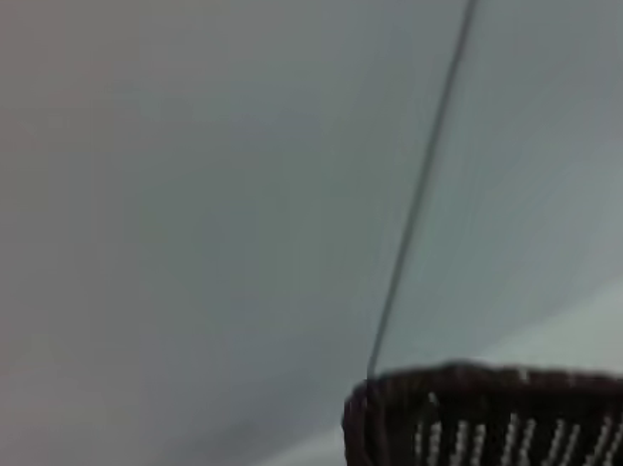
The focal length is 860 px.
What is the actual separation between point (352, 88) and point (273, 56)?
56 millimetres

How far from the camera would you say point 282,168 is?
405 mm

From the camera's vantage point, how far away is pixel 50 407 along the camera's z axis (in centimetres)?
38.7

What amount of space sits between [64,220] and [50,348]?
0.063 metres

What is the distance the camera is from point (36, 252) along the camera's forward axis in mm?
337

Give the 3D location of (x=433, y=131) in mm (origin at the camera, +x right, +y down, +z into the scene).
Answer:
(66, -56, 471)

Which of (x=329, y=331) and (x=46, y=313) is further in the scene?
(x=329, y=331)

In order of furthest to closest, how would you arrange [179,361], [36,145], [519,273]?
[519,273]
[179,361]
[36,145]

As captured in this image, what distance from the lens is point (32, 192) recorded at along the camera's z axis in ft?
1.056

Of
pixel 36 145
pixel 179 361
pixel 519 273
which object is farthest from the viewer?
pixel 519 273

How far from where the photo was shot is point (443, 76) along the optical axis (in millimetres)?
451

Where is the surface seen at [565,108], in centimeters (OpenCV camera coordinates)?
(16.2, -8.0, 55.5)

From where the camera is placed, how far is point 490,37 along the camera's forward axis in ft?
1.513

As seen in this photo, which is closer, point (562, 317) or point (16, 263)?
point (16, 263)

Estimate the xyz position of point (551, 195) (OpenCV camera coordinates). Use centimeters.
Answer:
(16.7, -2.6, 60.7)

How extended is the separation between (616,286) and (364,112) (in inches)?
17.93

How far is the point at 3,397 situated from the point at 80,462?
70 millimetres

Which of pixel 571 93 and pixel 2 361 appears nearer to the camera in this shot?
pixel 2 361

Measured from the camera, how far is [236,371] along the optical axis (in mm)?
467

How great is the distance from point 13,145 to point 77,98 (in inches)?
1.10

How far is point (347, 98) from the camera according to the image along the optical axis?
410 mm

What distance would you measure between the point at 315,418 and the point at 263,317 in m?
0.120

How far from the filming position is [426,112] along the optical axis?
0.458m
